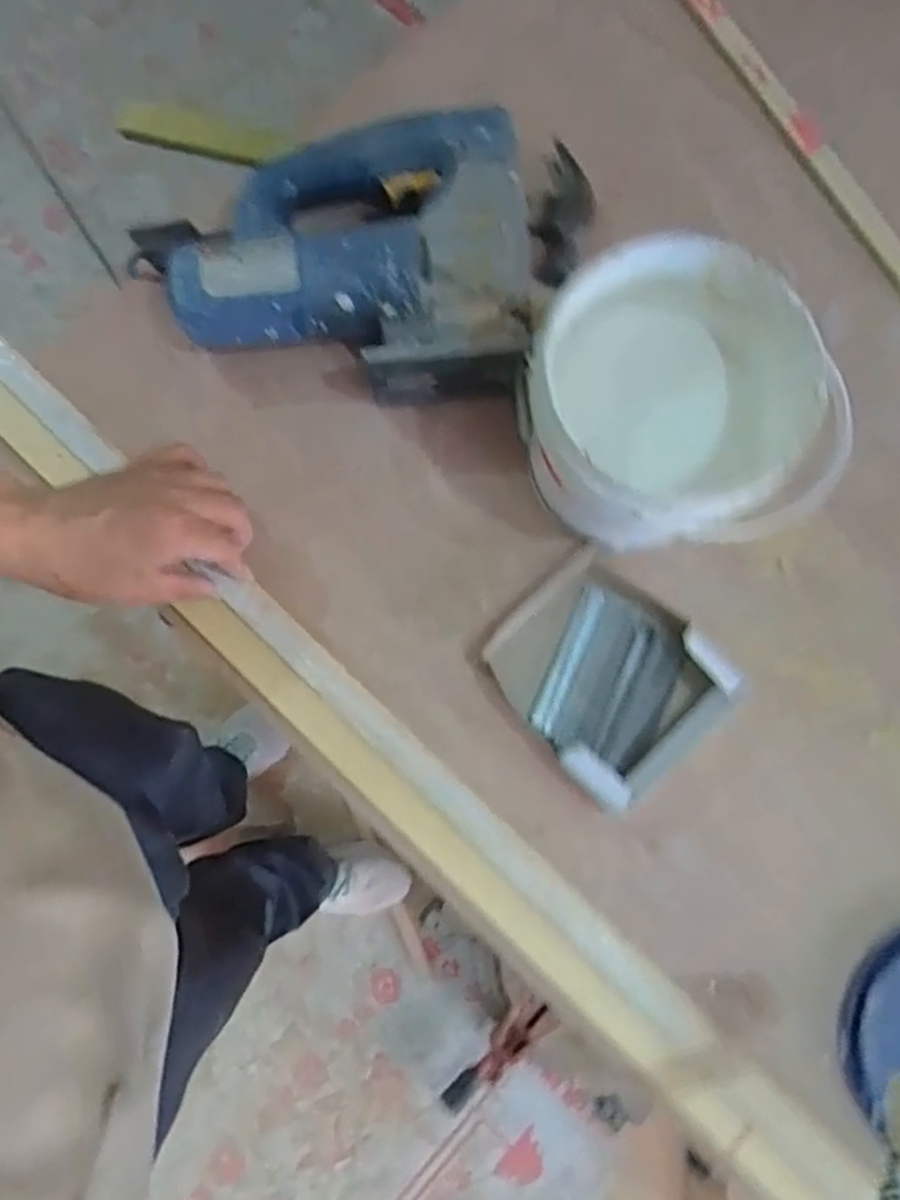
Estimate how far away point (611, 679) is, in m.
0.495
